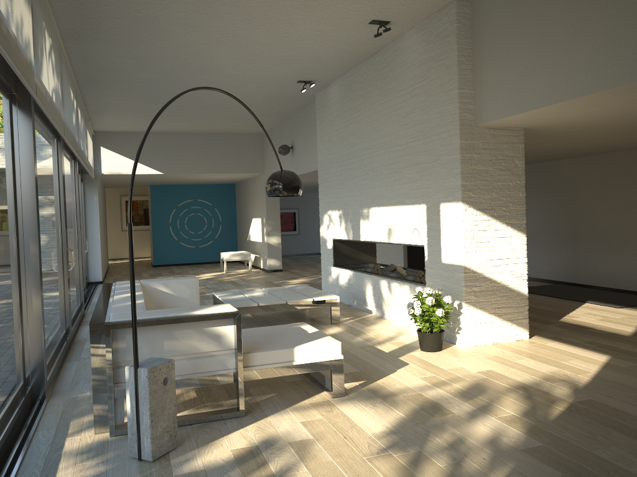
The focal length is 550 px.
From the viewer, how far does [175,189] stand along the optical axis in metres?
14.8

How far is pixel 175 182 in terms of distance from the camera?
14.2 m

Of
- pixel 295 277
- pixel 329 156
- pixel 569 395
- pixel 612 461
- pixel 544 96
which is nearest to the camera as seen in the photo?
pixel 612 461

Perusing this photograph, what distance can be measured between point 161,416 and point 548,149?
592 centimetres

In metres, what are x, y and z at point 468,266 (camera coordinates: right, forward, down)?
(1.33, 4.87, 0.31)

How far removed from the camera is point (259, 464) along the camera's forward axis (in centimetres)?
270

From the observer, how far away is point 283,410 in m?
3.44

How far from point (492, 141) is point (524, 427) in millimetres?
2698

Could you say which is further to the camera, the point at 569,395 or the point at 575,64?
the point at 575,64

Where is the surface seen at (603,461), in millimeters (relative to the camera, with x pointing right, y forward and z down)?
(1346, 2604, 1089)

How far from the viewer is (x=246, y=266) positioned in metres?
13.1

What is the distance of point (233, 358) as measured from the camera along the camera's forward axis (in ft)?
11.2

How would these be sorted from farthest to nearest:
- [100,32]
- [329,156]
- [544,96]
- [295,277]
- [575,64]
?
[295,277] → [329,156] → [100,32] → [544,96] → [575,64]

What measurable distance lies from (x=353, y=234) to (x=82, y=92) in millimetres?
4269

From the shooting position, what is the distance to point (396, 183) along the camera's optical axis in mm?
5965

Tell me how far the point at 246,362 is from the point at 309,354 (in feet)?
1.37

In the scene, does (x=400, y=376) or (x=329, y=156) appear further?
(x=329, y=156)

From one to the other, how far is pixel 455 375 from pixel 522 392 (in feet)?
1.79

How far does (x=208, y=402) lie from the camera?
12.0ft

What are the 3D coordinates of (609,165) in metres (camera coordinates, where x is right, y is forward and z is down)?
(4.06, 7.70, -0.92)

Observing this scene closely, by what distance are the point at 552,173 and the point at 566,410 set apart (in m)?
6.21

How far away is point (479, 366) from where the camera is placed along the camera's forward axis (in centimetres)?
426

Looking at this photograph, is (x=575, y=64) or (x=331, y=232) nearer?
(x=575, y=64)
